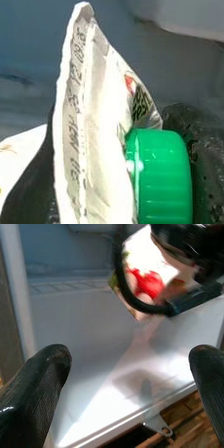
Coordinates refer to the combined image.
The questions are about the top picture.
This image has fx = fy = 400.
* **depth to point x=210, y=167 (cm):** 6.8
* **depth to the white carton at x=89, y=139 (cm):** 6.9
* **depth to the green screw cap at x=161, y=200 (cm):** 7.0
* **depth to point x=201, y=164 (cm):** 7.0
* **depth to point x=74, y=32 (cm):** 8.2
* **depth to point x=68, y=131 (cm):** 6.6
